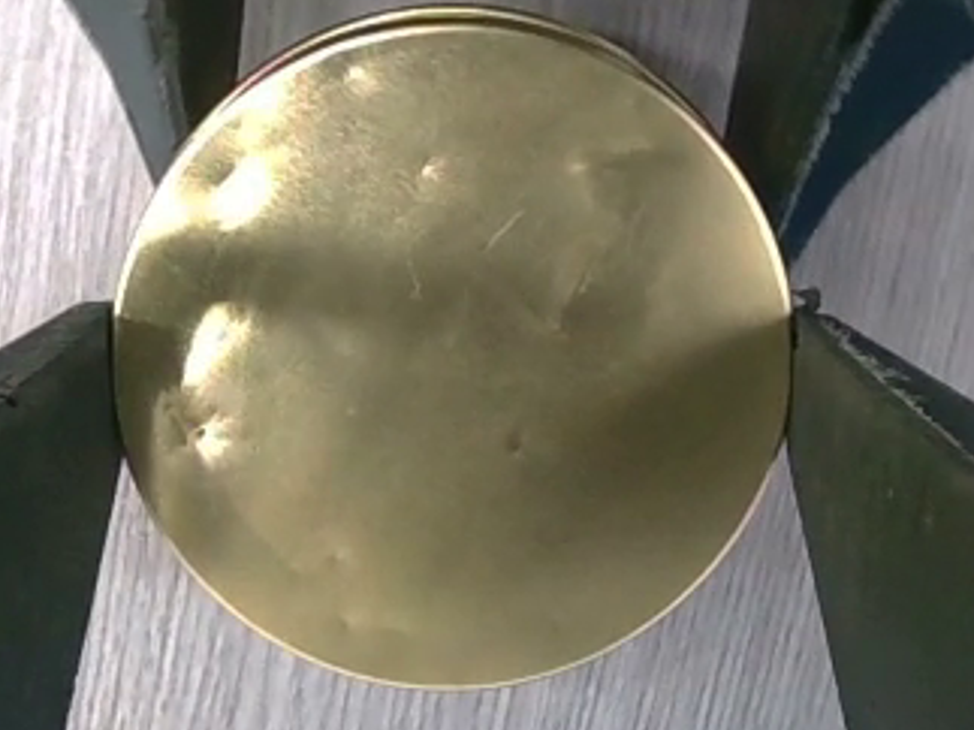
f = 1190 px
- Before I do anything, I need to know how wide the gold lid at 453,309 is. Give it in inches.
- The true width of the gold lid at 453,309 is 3 inches.
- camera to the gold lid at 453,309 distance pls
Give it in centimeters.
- The estimated depth of the gold lid at 453,309 from the camera is 14 centimeters.
